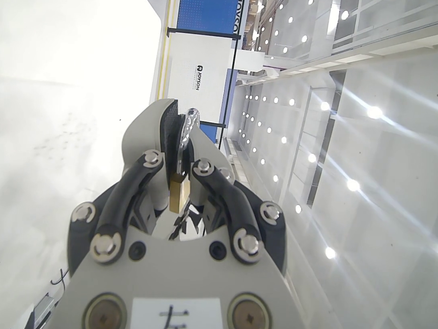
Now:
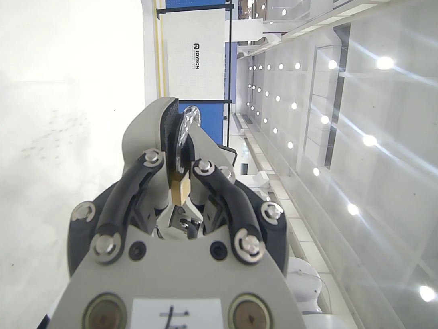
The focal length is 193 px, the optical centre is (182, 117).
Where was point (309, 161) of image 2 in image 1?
[292, 197]
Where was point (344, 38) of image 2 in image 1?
[338, 83]
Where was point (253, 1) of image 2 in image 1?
[258, 35]
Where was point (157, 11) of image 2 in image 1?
[168, 29]
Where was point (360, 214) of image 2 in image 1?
[336, 258]
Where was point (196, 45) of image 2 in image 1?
[200, 67]
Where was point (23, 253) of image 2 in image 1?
[12, 253]
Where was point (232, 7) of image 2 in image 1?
[238, 37]
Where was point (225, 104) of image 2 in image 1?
[219, 128]
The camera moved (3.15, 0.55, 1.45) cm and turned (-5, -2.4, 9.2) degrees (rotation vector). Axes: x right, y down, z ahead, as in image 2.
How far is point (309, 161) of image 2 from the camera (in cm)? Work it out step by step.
In image 1: (292, 197)
Lens distortion: small
Without the rotation = (292, 197) rotated by (5, 2.4, -9.2) degrees = (310, 161)
Disparity in x = 310 - 309 = 1 px, too small to triangulate
Depth by eye ≈ 590.2 cm
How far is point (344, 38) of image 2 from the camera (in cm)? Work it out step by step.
In image 1: (338, 83)
Lens distortion: too large to triangulate
Depth by eye ≈ 465.1 cm
